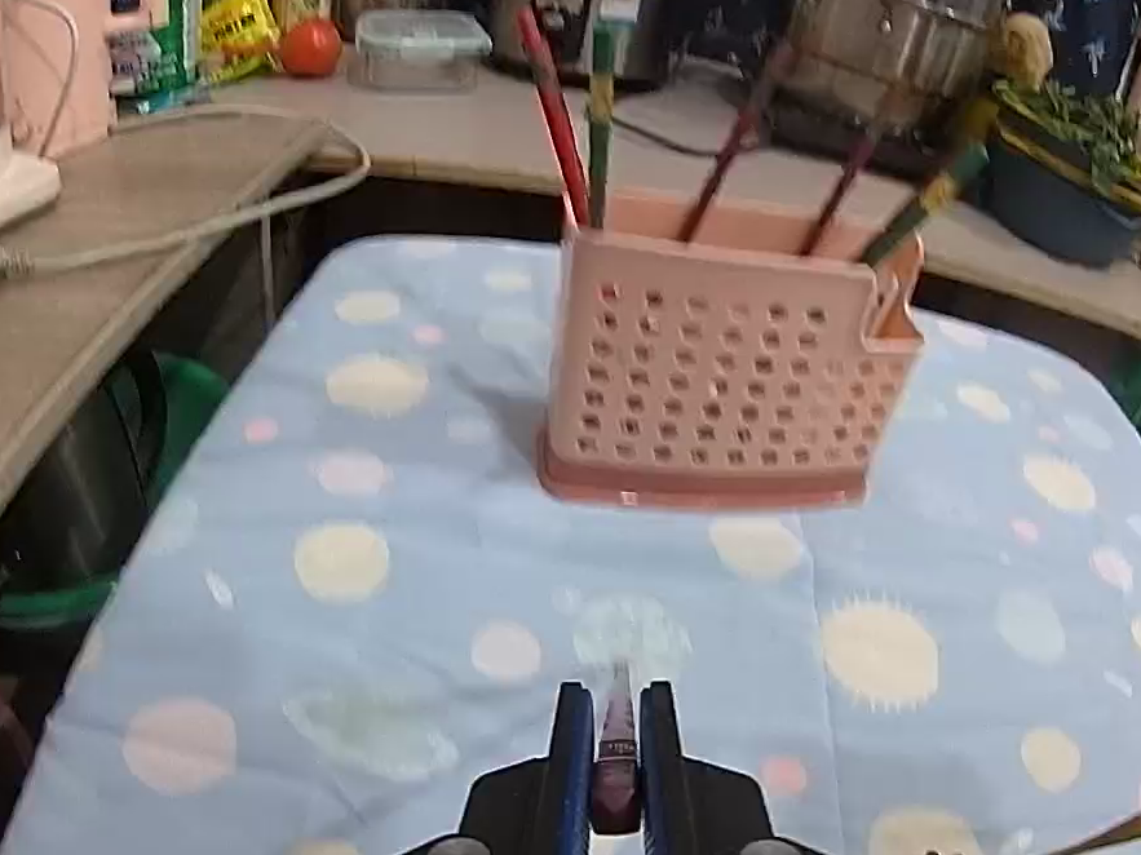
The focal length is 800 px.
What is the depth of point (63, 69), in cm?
46.8
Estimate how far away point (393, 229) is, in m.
0.71
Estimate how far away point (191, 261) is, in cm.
42.8
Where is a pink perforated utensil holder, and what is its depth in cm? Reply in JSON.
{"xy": [717, 372], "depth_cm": 36.5}
